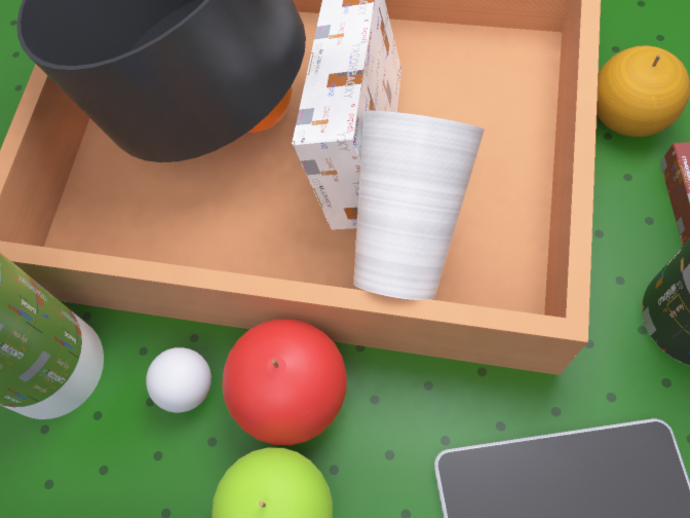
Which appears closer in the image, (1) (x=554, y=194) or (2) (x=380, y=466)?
(2) (x=380, y=466)

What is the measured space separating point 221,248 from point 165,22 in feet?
0.62

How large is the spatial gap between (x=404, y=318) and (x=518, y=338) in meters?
0.07

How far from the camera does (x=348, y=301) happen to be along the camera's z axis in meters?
0.43

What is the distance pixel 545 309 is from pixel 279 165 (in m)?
0.23

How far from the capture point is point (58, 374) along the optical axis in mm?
447

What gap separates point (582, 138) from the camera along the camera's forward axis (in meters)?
0.47

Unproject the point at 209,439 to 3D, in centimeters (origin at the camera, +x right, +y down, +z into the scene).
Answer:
(-9.1, 12.2, 48.0)

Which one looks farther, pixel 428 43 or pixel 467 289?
pixel 428 43

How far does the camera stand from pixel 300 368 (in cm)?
42.3

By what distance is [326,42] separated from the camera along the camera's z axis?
480mm

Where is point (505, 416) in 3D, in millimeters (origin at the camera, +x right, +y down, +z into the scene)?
(106, 104, 476)

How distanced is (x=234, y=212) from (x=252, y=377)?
0.16m

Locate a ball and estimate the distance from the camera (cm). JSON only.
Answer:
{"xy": [179, 379], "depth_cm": 45.5}

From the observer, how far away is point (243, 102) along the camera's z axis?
1.507 ft

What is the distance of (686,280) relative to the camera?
42.2 centimetres

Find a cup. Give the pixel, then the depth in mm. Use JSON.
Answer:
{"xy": [410, 199], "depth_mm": 413}

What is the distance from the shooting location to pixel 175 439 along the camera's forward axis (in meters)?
0.48

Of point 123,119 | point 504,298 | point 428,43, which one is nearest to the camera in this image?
point 123,119

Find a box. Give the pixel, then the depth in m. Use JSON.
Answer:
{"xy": [341, 98], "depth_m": 0.445}
